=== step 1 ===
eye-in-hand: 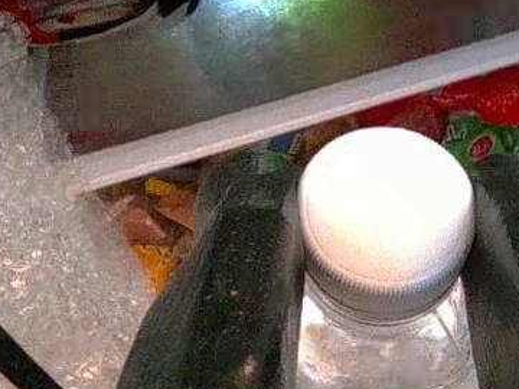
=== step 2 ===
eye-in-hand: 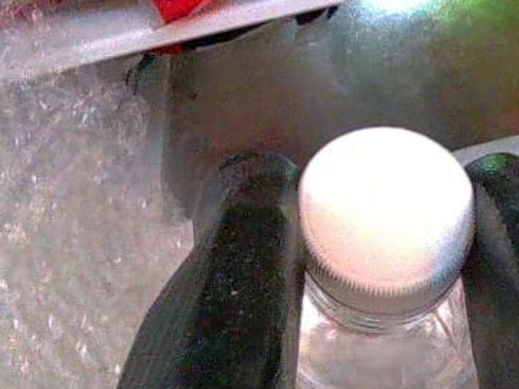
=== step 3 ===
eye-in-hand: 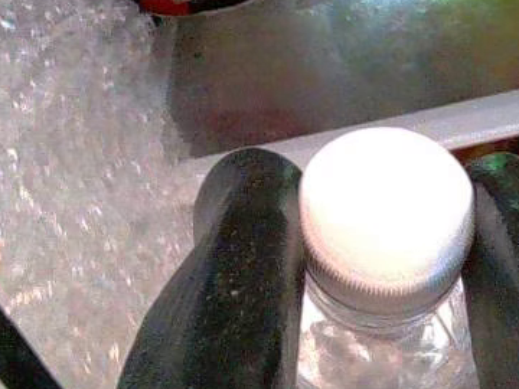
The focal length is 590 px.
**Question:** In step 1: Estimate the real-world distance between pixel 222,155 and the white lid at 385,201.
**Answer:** Between pixel 222,155 and the white lid at 385,201, the distance is 315 mm.

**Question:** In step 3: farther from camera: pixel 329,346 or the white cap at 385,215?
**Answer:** From the camera's viewpoint, the farther of pixel 329,346 and the white cap at 385,215 is pixel 329,346.

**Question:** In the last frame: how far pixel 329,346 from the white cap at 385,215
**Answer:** A straight line from pixel 329,346 to the white cap at 385,215 would be 33 mm long.

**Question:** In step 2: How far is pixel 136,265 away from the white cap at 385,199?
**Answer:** The real-world distance between pixel 136,265 and the white cap at 385,199 is approximately 114 mm.

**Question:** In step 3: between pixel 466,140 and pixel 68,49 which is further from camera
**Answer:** Seen from the camera, of pixel 466,140 and pixel 68,49 the further one is pixel 466,140.

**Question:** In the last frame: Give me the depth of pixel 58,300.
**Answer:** Along the camera's viewing axis, pixel 58,300 is 148 mm out.

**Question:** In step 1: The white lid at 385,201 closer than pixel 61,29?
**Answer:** yes

